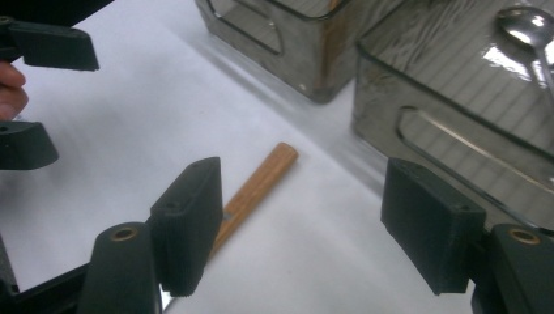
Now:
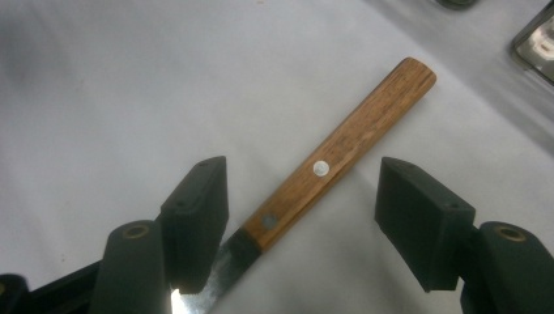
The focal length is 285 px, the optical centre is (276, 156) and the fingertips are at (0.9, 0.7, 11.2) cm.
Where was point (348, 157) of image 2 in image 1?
[242, 208]
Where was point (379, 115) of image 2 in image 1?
[261, 180]
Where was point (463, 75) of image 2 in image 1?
[324, 146]
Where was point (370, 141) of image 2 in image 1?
[256, 197]
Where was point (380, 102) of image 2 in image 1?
[263, 172]
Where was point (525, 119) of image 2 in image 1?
[361, 171]
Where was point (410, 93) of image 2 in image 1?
[280, 164]
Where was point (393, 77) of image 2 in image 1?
[271, 156]
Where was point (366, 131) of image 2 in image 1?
[253, 191]
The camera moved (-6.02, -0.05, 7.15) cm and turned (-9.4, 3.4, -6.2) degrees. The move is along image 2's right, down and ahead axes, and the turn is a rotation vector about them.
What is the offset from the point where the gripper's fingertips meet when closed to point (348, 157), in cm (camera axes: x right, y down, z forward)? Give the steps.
In image 1: (242, 208)
Lens distortion: small
With the camera's turn undone = (242, 208) rotated by (9.4, -3.4, 6.2) degrees = (222, 156)
Parallax in x = 222 - 348 = -126 px
Pixels from centre = 222 - 276 = -54 px
Depth = (focal length · move right - pixels from centre · move ahead) / parallax = (285 · (-6.02) - (-54) · 7.15) / (-126) = (-1715.7 - (-386.1)) / (-126) = -1329.6 / (-126) = 10.6 cm
Right of the camera = (x - centre x) · depth / focal length = (348 - 276) · 10.6 / 285 = 2.7 cm
Down from the camera = (y - centre y) · depth / focal length = (157 - 156) · 10.6 / 285 = 0.0 cm
Offset = (right, down, depth) - fingertips = (2.7, 0.0, 10.6) - (0.9, 0.7, 11.2) = (1.8, -0.7, -0.6) cm
Between the fingers? yes
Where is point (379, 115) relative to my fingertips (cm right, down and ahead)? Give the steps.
In image 1: (261, 180)
Lens distortion: small
With the camera's turn undone = (261, 180) rotated by (9.4, -3.4, 6.2) degrees = (244, 131)
Parallax in x = 244 - 379 = -135 px
Pixels from centre = 244 - 276 = -32 px
Depth = (focal length · move right - pixels from centre · move ahead) / parallax = (285 · (-6.02) - (-32) · 7.15) / (-135) = (-1715.7 - (-228.8)) / (-135) = -1486.9 / (-135) = 11.0 cm
Right of the camera = (x - centre x) · depth / focal length = (379 - 276) · 11.0 / 285 = 4.0 cm
Down from the camera = (y - centre y) · depth / focal length = (115 - 156) · 11.0 / 285 = -1.6 cm
Offset = (right, down, depth) - fingertips = (4.0, -1.6, 11.0) - (0.9, 0.7, 11.2) = (3.1, -2.3, -0.2) cm
Between the fingers? no
